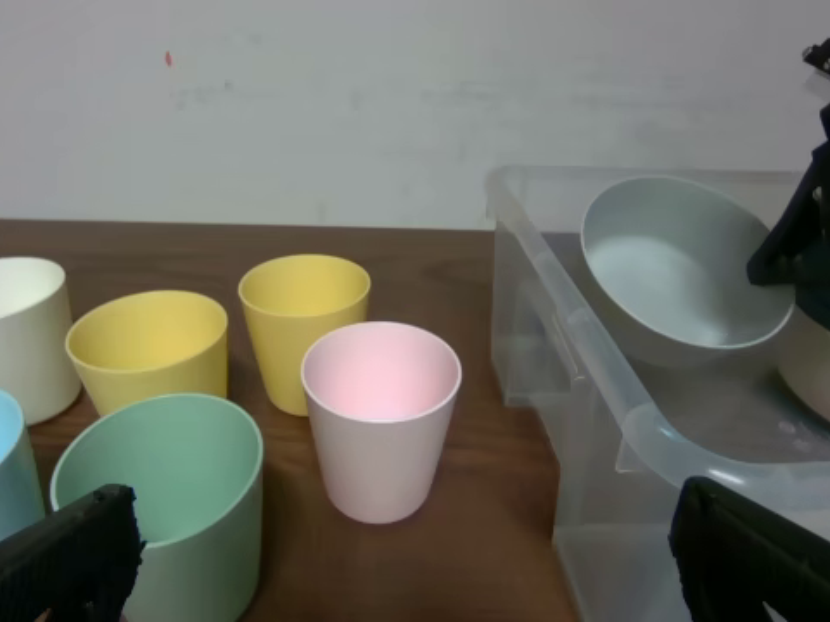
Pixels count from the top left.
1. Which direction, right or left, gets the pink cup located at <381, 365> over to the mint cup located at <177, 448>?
left
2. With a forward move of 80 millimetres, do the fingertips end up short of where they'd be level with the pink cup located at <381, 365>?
yes
